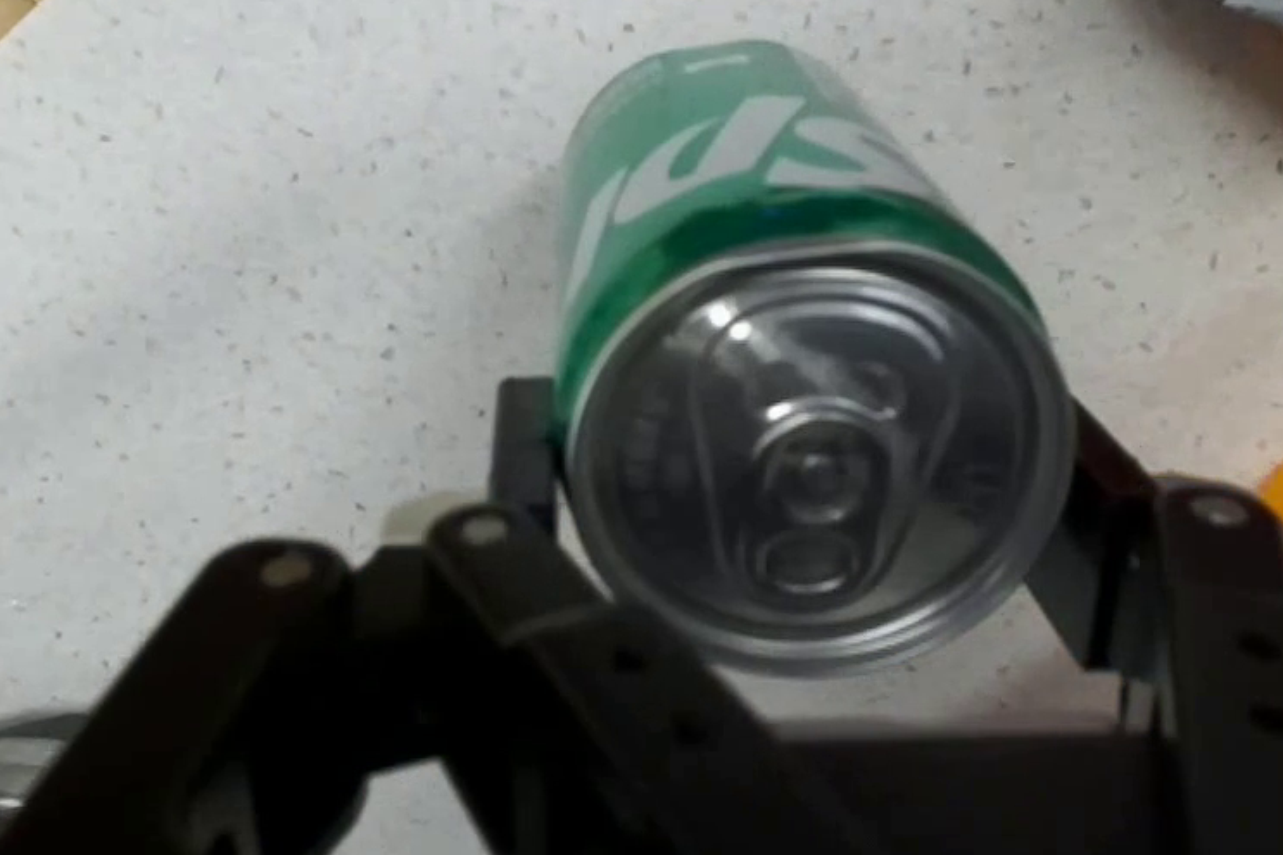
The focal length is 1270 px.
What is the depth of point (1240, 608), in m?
0.10
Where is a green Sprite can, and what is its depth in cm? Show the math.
Position in the image: (812, 398)
Endpoints: (556, 390), (1040, 321)
Apparent size = sqrt((1040 - 556)**2 + (390 - 321)**2) = 489 px
Actual size ~ 5.0 cm
Distance = focal length * actual size / apparent size = 1270 * 5.0 / 489 = 13.0 cm
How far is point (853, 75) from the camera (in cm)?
25.7
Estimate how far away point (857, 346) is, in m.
0.13
